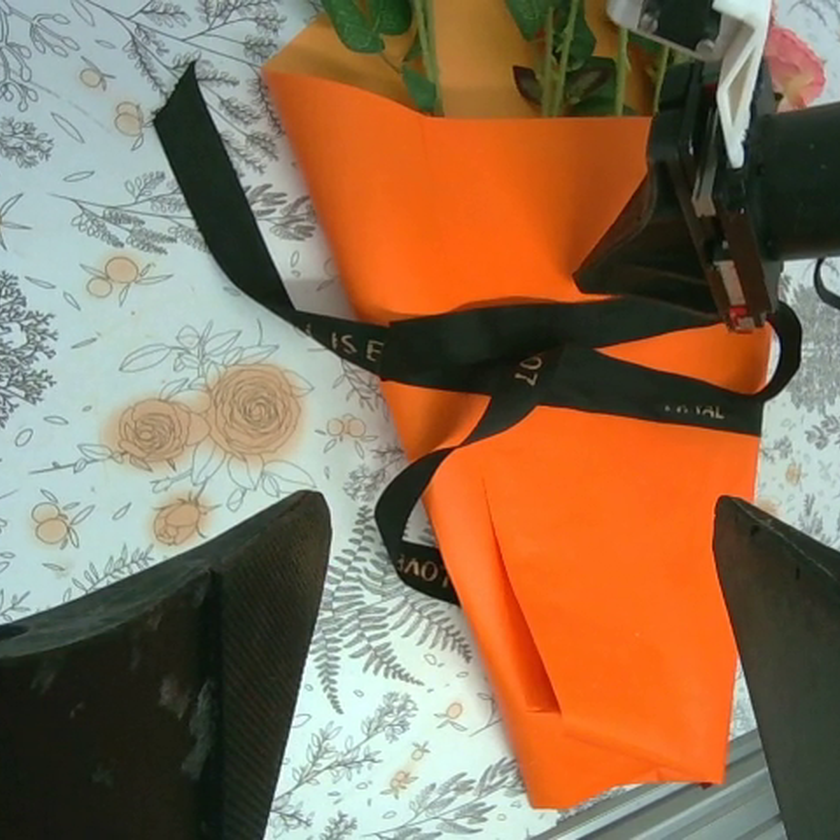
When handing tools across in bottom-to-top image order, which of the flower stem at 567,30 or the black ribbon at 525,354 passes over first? The black ribbon.
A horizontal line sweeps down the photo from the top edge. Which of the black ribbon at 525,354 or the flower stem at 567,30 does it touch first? The flower stem.
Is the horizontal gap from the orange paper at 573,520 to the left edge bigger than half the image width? Yes.
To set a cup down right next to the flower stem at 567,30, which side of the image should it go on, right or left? Right.
